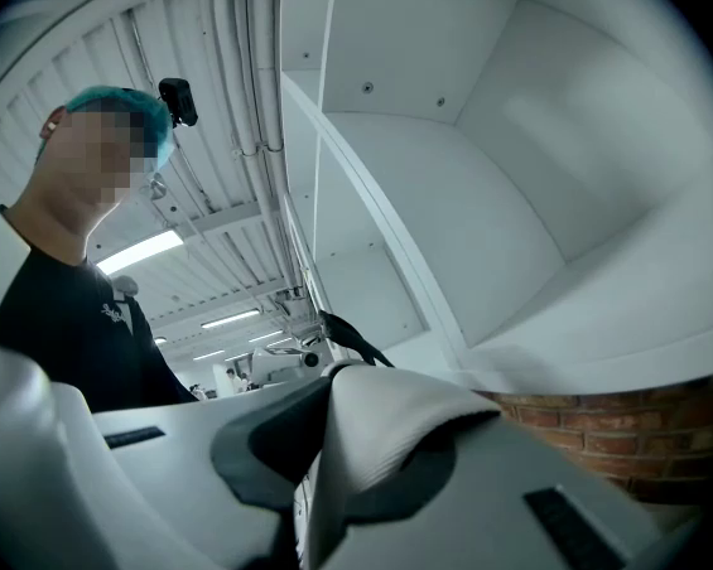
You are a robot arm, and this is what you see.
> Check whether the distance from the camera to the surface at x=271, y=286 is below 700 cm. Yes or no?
yes
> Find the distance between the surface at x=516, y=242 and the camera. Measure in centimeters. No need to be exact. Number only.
16
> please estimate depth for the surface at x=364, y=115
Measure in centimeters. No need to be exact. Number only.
19
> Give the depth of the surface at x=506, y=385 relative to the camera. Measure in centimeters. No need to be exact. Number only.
8
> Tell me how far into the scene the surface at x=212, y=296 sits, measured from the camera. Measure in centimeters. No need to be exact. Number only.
298
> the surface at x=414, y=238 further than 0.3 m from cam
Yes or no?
no
